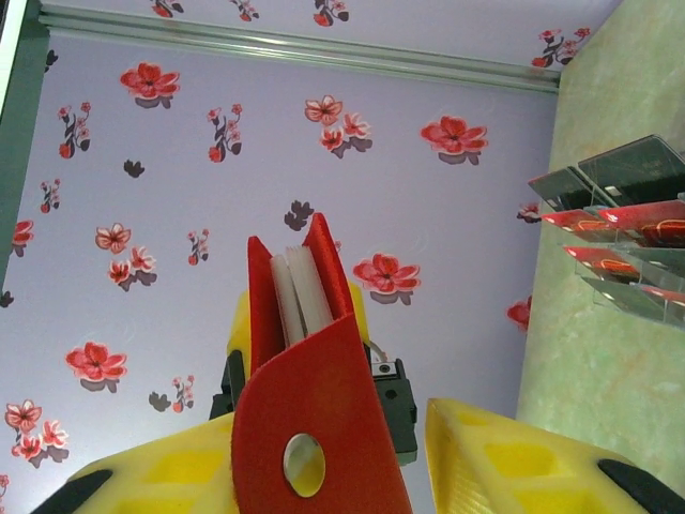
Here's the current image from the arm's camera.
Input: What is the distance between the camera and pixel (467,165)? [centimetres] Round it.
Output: 75 centimetres
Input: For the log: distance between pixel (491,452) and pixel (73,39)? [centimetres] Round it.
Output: 103 centimetres
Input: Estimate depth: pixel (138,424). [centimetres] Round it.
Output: 73 centimetres
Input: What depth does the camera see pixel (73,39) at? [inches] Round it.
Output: 32 inches
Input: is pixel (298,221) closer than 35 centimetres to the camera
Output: no
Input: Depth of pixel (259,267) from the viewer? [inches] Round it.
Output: 5 inches
